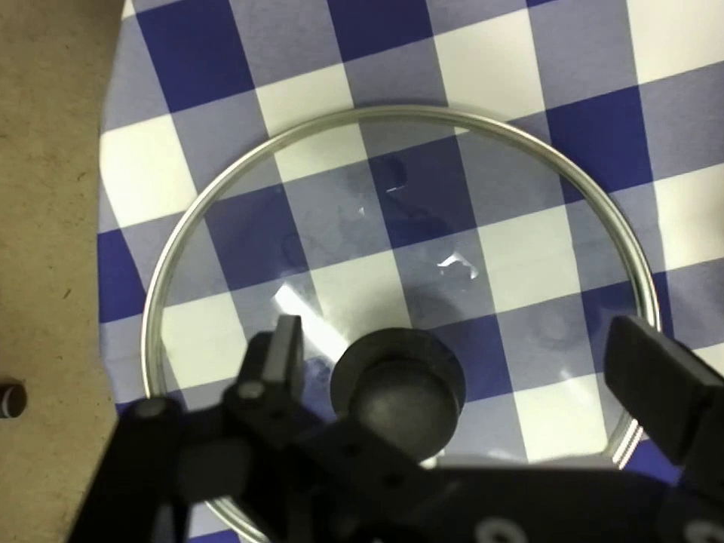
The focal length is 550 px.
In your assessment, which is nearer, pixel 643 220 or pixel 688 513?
pixel 688 513

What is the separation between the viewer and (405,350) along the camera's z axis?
227mm

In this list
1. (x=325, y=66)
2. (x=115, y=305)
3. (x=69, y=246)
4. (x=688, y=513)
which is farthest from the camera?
(x=69, y=246)

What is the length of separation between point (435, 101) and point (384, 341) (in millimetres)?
108

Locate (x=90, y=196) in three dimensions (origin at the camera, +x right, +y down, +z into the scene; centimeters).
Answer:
(-53.1, -14.7, 107.0)

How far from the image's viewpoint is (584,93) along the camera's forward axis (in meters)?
0.245

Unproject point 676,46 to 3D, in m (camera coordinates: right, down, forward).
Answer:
(0.134, -0.096, 0.240)

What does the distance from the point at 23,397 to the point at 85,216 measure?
17.02 inches

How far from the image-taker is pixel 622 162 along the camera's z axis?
251mm

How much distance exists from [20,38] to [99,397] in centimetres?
72.4

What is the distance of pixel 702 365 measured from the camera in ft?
0.426

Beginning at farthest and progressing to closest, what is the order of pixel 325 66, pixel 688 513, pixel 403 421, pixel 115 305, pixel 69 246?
pixel 69 246 → pixel 115 305 → pixel 325 66 → pixel 403 421 → pixel 688 513

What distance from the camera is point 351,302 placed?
270 millimetres

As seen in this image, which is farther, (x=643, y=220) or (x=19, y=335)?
(x=19, y=335)

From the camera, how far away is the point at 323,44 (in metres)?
0.242

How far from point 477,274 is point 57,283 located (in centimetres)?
108.6

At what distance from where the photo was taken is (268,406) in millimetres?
111

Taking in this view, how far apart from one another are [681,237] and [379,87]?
0.509 ft

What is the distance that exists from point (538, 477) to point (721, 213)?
217 millimetres

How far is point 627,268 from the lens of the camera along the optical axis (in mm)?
262

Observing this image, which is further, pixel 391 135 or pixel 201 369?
pixel 201 369

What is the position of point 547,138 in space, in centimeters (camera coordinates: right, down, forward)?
(8.2, -5.9, 24.9)

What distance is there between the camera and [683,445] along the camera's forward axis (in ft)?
0.420
